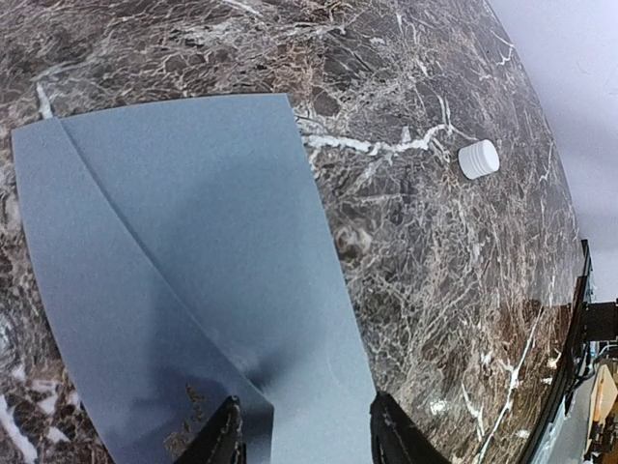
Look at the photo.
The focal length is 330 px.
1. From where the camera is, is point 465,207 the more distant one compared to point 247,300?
Yes
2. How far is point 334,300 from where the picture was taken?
~13.4 centimeters
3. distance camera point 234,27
~13.0 centimeters
